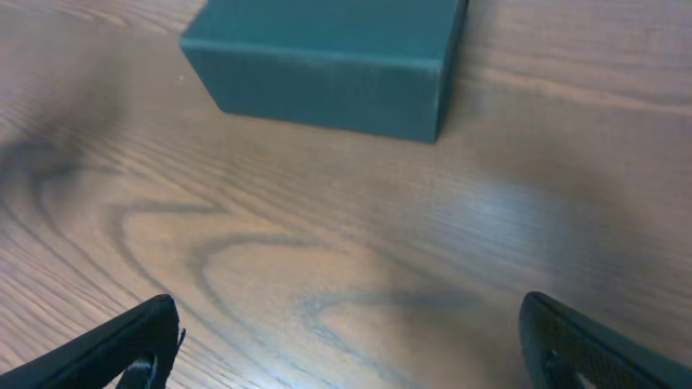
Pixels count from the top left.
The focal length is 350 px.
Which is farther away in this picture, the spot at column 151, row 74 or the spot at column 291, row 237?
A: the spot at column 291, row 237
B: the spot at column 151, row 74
B
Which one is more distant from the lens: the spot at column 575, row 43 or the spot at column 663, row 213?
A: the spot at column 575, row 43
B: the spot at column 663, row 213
A
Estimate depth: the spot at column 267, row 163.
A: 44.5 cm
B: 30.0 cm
B
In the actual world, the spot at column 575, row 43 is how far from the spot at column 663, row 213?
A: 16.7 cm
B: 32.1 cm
A
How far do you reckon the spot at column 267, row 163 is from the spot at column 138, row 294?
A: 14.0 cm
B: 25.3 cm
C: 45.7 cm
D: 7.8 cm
A
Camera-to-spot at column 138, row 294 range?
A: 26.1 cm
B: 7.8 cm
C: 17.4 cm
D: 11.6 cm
A
